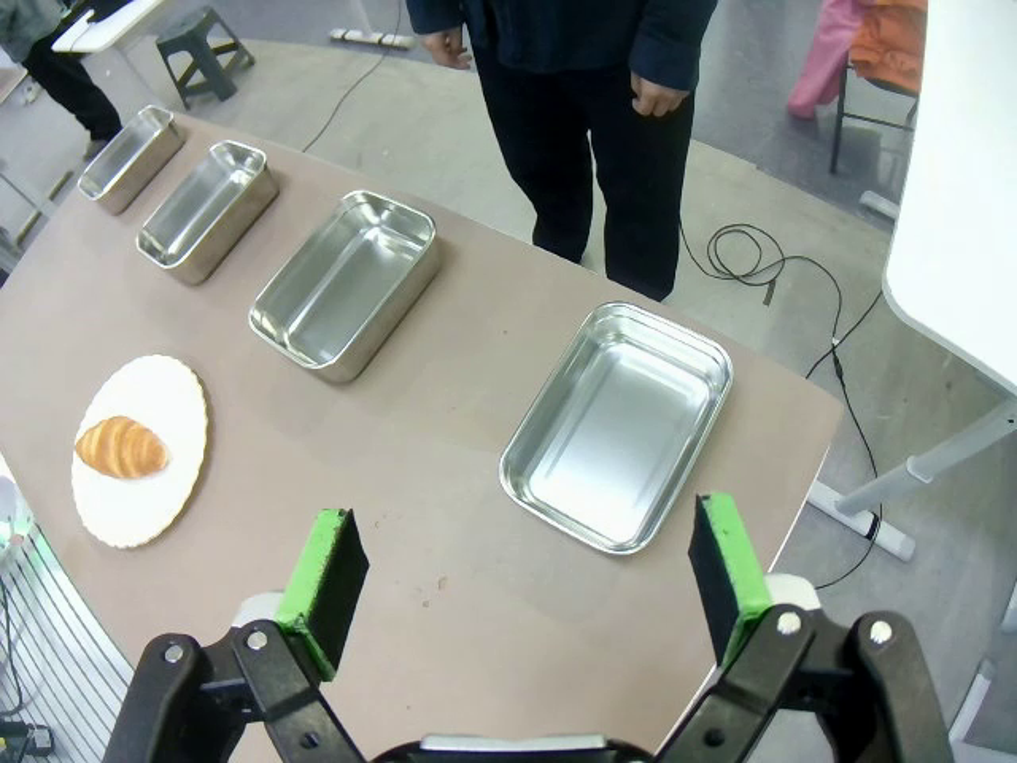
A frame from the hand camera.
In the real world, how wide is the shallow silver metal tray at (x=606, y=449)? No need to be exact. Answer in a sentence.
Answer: I'd estimate 13 cm.
